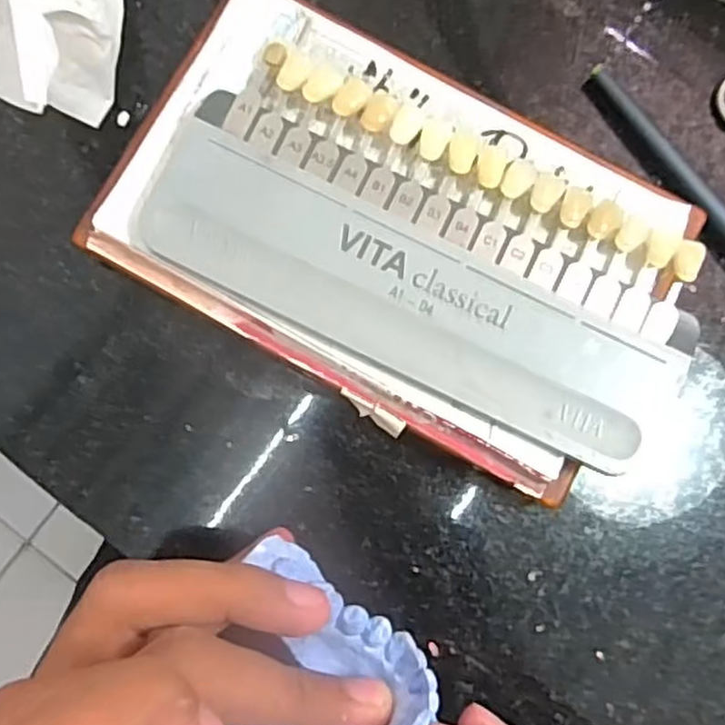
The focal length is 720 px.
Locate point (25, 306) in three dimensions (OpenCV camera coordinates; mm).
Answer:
(-101, -17, 212)

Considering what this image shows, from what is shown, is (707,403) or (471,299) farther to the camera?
(707,403)

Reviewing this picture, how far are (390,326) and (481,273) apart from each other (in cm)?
2.8

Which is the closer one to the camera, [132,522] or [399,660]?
[399,660]

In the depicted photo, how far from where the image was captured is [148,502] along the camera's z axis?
8.17 inches

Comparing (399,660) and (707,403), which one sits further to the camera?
(707,403)

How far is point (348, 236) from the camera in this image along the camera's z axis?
0.624 feet

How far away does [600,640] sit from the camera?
209 millimetres

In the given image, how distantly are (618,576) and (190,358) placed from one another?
0.142 metres

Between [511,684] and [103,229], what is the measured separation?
0.172 metres

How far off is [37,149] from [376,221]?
0.359 feet

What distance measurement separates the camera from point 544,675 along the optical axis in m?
0.207

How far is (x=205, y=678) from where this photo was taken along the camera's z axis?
0.150 meters

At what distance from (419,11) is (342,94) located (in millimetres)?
57

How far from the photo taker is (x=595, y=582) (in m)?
0.211

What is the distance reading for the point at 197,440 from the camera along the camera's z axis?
0.691ft

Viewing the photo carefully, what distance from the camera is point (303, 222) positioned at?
0.622 feet

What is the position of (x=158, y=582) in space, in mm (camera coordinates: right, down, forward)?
(-47, 51, 164)

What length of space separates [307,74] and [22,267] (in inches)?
4.03

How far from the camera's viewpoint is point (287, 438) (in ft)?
0.686

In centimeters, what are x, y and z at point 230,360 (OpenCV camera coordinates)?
(-4.0, -0.1, 21.3)
